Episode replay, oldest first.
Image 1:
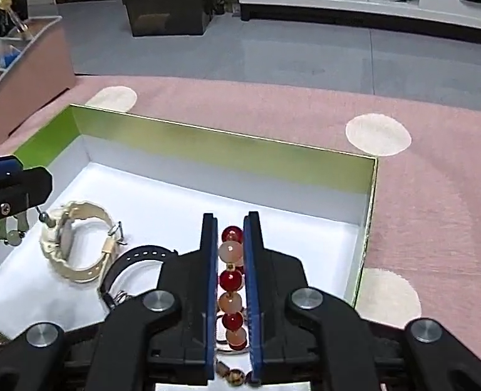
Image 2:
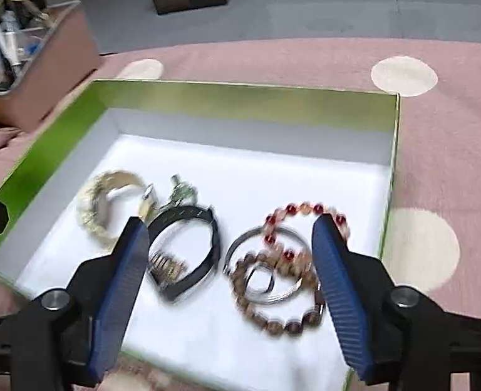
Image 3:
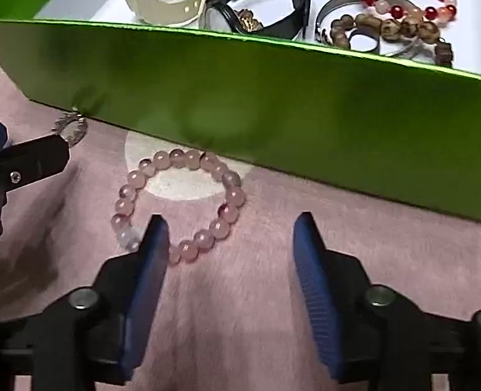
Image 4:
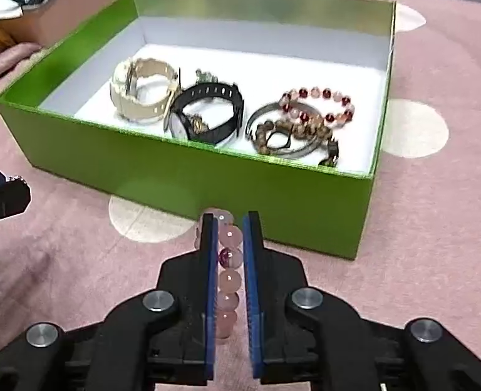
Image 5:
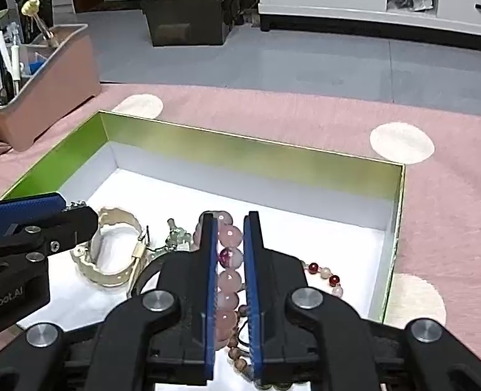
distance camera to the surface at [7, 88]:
40.1 centimeters
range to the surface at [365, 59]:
148.3 centimeters
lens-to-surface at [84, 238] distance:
18.6 centimeters
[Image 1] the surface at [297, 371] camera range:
6.9 centimeters
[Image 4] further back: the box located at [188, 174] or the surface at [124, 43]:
the surface at [124, 43]
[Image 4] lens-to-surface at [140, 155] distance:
21.5 centimeters
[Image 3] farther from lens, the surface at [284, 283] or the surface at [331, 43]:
the surface at [331, 43]
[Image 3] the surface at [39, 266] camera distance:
16.5 centimeters
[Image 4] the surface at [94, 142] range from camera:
22.7 centimeters
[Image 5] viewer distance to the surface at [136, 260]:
28.4 centimeters
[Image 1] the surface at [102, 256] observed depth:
27.6 centimeters
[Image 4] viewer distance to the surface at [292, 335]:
7.3 centimeters
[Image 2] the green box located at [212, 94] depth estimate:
30.1 centimeters
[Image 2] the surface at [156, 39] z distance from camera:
152.1 centimeters
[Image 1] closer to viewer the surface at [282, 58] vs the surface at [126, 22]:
the surface at [282, 58]
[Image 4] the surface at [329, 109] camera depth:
30.7 centimeters
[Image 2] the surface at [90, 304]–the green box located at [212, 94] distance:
24.3 centimeters
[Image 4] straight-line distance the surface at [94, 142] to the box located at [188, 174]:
6.7 centimeters
